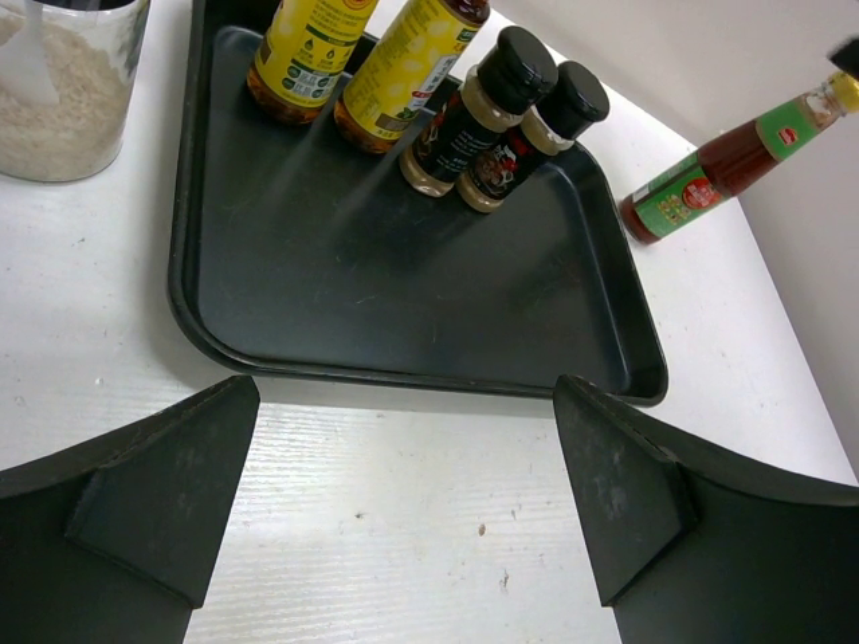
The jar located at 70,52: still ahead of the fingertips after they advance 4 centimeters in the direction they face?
Yes.
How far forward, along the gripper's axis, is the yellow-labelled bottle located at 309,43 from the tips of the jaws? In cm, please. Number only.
18.7
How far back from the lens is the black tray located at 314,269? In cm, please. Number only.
27.0
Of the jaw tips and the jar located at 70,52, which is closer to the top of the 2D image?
The jar located at 70,52.
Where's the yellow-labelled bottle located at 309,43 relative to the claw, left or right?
left
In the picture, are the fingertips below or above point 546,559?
Above.
